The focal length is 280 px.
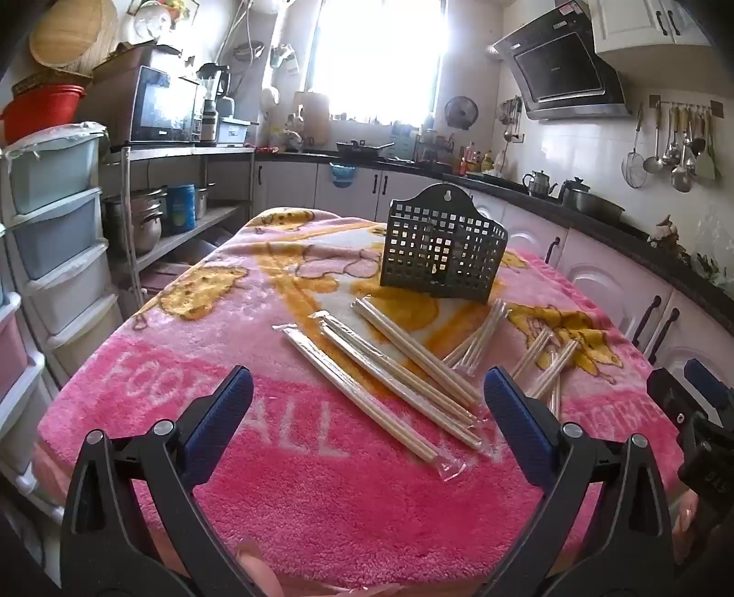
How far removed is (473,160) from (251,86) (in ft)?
5.757

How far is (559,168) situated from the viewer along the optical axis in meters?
1.257

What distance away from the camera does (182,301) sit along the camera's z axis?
0.309 meters

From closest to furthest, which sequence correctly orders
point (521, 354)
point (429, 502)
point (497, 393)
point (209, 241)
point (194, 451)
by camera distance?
point (194, 451) → point (497, 393) → point (429, 502) → point (521, 354) → point (209, 241)

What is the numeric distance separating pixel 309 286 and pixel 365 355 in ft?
0.516

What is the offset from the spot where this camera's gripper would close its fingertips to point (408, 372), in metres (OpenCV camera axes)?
(0.040, 0.040, 0.127)

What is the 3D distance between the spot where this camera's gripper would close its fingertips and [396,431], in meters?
0.096

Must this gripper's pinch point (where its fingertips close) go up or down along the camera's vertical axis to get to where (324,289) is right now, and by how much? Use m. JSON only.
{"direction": "up", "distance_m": 0.040}

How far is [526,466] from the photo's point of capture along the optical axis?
66mm

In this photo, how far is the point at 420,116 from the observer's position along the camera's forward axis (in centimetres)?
204.5

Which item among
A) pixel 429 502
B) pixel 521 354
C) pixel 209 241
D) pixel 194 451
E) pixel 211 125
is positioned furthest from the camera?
pixel 209 241

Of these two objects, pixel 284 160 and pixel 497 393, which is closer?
pixel 497 393

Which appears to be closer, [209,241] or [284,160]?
[209,241]

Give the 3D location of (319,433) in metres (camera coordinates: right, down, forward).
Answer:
(-0.034, 0.103, 0.188)

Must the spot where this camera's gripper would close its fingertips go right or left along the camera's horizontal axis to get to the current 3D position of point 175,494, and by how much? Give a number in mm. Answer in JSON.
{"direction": "left", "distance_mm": 44}

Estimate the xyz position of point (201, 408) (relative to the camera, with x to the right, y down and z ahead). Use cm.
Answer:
(-5.5, 3.8, 7.6)

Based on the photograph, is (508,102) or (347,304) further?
(508,102)

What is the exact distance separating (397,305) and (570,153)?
1.566 m

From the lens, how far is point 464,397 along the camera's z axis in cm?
23.2

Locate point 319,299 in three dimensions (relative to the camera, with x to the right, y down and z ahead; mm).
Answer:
(-60, 8, 363)

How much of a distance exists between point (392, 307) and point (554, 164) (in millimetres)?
1639

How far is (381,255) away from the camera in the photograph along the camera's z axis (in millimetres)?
538

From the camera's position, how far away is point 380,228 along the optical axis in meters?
0.726

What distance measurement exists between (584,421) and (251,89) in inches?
93.44

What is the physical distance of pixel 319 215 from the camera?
742 millimetres

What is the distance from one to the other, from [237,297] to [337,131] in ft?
7.089

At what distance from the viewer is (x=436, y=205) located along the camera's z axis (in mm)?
432
